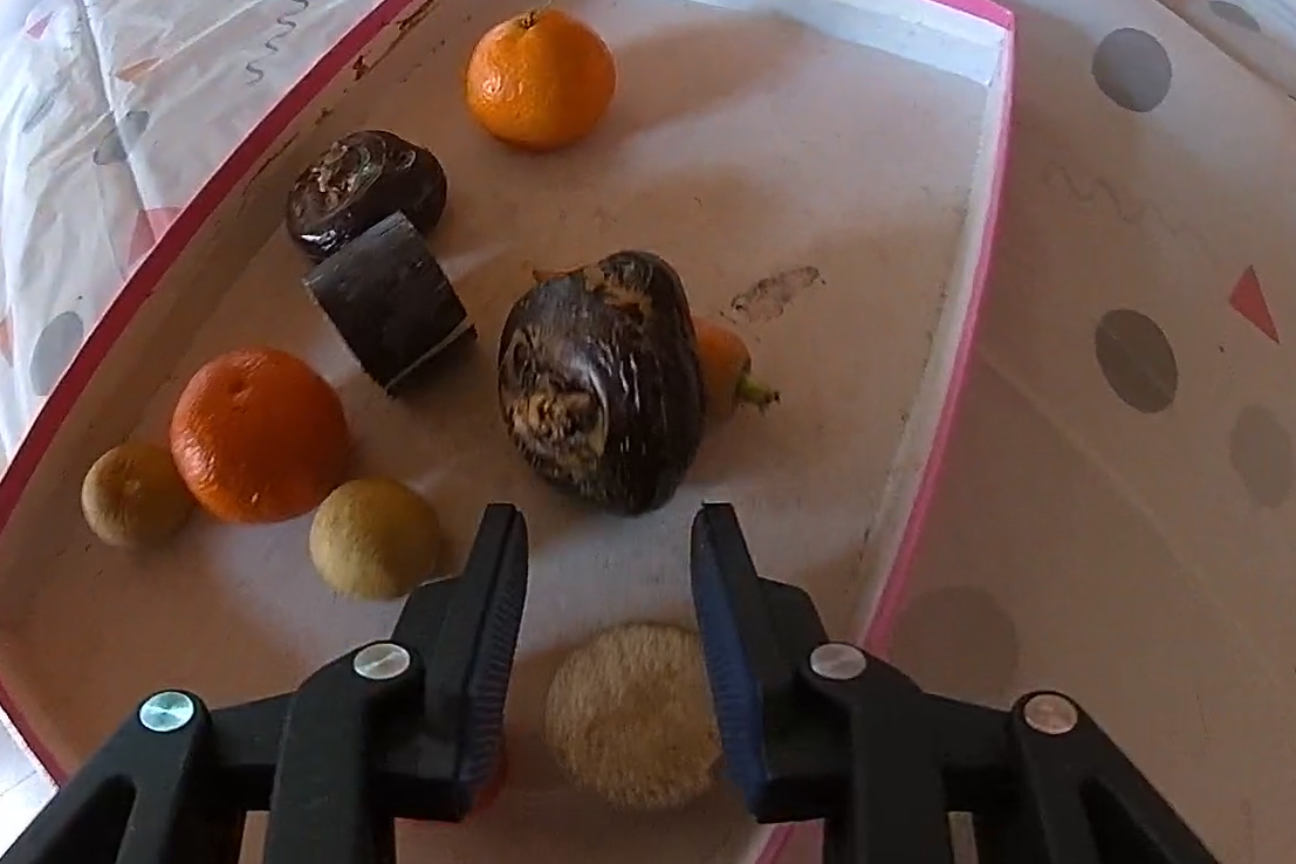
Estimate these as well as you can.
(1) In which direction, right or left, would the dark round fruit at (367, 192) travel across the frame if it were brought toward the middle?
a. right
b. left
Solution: a. right
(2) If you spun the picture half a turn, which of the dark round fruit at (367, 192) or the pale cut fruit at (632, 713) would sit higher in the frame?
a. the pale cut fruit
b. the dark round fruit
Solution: a. the pale cut fruit
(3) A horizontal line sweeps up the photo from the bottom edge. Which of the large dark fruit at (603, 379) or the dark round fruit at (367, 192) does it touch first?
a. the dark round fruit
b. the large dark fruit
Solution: b. the large dark fruit
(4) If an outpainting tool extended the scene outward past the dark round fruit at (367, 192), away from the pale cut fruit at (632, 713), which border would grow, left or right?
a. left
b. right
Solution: a. left
